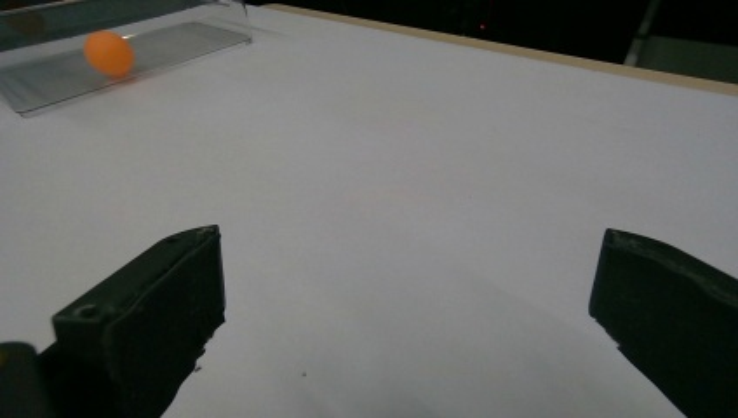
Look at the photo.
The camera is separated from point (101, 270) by 0.19 m.
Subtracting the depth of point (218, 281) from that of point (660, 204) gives 0.12 m.
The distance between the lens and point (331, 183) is 0.23 m.
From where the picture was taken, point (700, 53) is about 1.25 m away.
